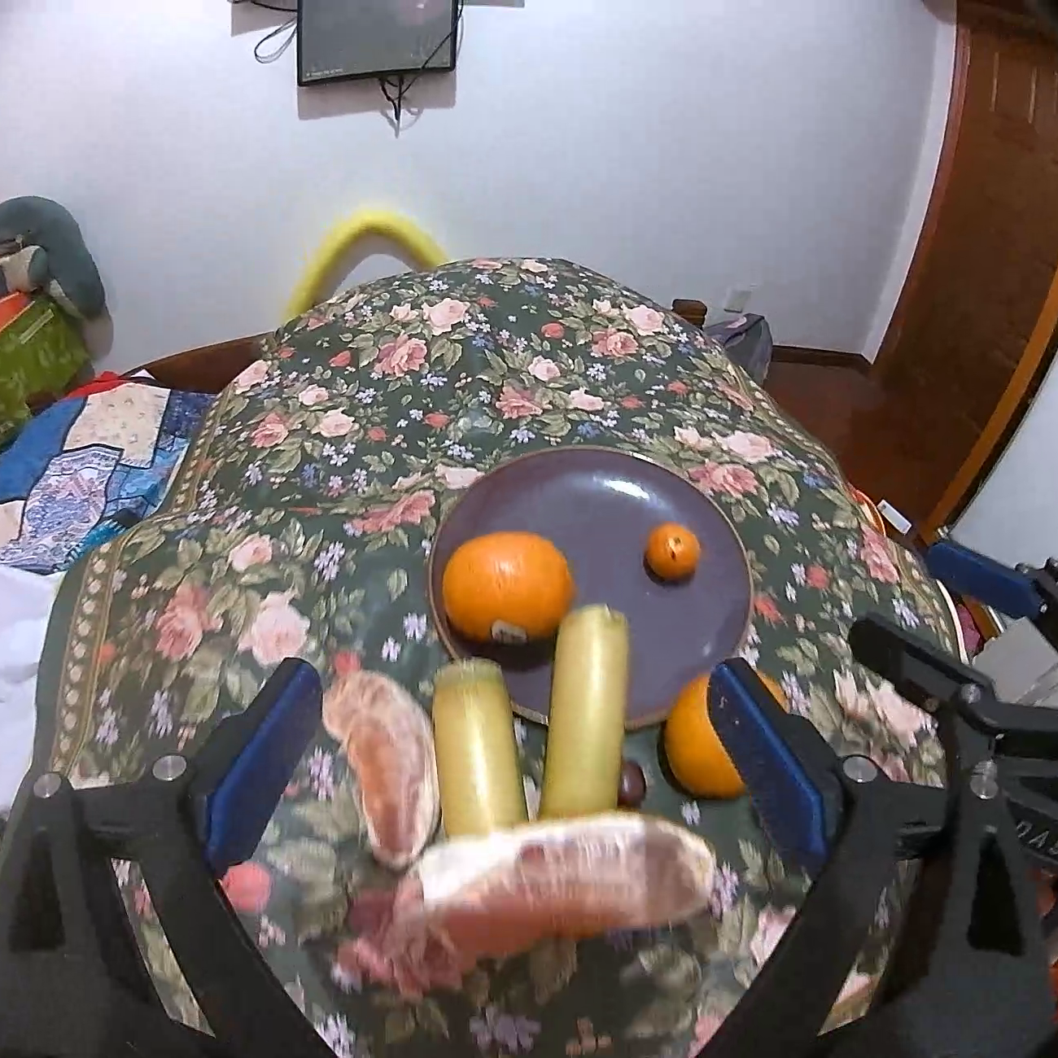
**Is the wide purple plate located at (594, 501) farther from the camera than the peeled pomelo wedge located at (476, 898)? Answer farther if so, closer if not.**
farther

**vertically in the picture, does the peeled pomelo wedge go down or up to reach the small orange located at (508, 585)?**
up

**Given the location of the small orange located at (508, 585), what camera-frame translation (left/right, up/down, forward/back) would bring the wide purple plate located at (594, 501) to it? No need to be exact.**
6 cm left; 4 cm down; 10 cm back

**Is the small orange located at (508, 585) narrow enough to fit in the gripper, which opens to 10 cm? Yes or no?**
yes

